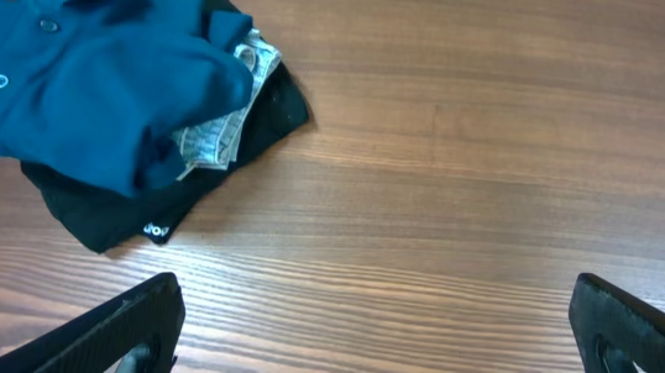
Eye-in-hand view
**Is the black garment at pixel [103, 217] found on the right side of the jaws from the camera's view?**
No

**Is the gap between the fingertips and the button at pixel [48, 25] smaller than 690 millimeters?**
Yes

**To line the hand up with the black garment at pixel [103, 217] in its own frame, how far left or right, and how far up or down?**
276 millimeters left; 161 millimeters down

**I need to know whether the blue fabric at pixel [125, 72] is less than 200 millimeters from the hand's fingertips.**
No

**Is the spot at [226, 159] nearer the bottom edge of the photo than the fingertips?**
No

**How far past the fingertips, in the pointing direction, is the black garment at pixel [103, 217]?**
Approximately 255 millimeters

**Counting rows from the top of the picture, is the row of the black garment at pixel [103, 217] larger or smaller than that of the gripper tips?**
Smaller

